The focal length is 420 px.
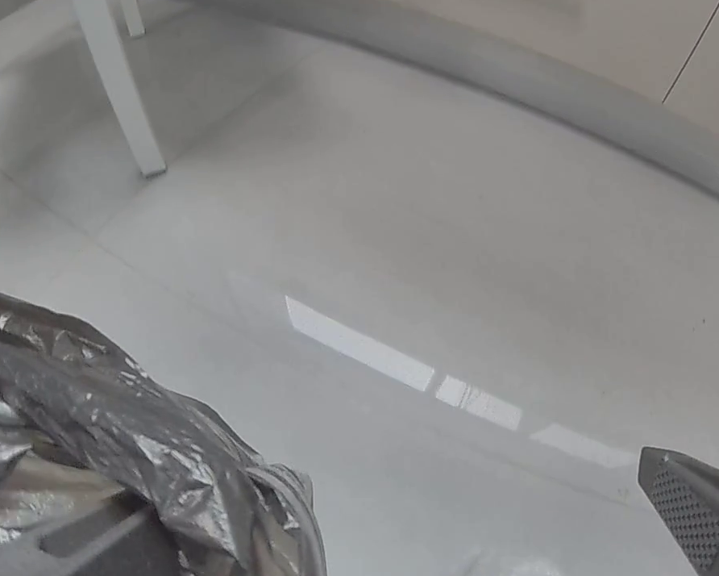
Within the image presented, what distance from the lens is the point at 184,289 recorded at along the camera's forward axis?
0.363m

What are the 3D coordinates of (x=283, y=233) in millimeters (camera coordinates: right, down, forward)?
(-73, -51, 397)

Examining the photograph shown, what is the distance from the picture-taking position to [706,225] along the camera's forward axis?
422 millimetres

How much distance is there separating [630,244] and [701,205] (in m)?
0.176

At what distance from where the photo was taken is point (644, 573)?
24.0cm

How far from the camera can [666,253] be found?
1.297 ft

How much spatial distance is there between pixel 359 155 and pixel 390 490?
1.114ft

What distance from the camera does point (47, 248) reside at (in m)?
0.380

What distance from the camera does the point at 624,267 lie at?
15.13 inches

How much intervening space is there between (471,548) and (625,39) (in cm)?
49.9

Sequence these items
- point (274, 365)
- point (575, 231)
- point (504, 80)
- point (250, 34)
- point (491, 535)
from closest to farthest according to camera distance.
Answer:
1. point (491, 535)
2. point (274, 365)
3. point (575, 231)
4. point (504, 80)
5. point (250, 34)

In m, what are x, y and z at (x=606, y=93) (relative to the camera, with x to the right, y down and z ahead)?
(0.312, -0.248, 0.439)

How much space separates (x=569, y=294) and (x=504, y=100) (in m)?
0.320

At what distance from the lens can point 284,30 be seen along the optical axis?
2.007ft

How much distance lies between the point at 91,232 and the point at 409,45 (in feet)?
1.571

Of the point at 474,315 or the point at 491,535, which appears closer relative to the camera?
the point at 491,535

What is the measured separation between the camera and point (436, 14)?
1.436 ft

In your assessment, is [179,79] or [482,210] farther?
[179,79]

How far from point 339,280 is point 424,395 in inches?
4.88

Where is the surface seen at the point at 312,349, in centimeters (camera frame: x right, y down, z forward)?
(-3.8, 5.0, 33.8)

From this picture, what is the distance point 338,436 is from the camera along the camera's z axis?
30.4cm

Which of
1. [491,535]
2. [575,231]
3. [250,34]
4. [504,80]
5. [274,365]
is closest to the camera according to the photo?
[491,535]

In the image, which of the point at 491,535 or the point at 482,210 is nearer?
the point at 491,535
